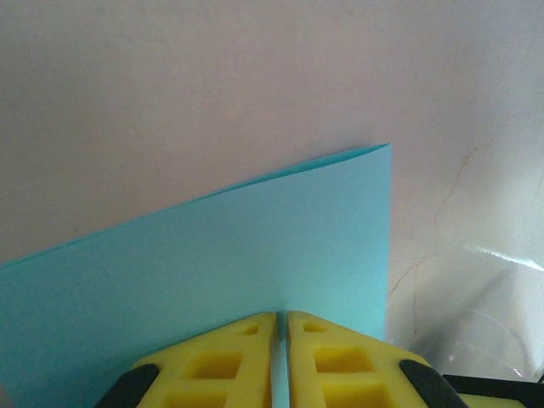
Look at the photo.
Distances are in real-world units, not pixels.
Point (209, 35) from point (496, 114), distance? 14.0 centimeters
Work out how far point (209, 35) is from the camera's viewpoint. 6.6 centimeters
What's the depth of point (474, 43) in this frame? 12.4 centimeters
